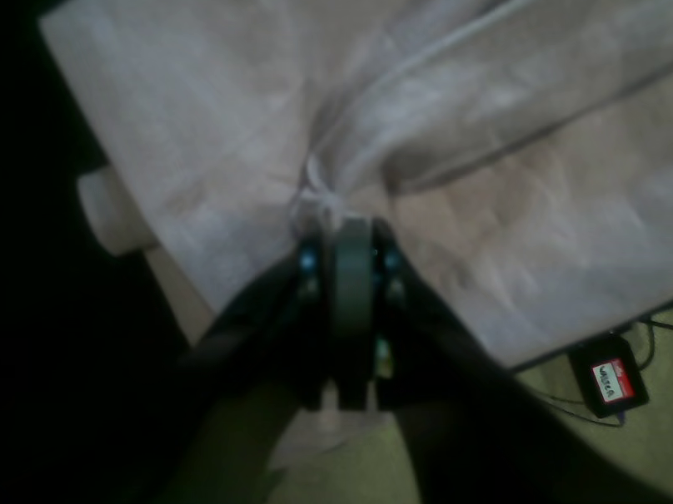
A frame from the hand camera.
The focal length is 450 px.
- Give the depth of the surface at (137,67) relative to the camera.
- 5.7 in.
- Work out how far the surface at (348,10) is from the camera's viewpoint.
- 5.8 in.
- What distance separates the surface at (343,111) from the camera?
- 5.6 in.
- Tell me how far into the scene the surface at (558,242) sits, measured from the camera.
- 5.8 in.
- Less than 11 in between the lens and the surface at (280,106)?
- Yes.
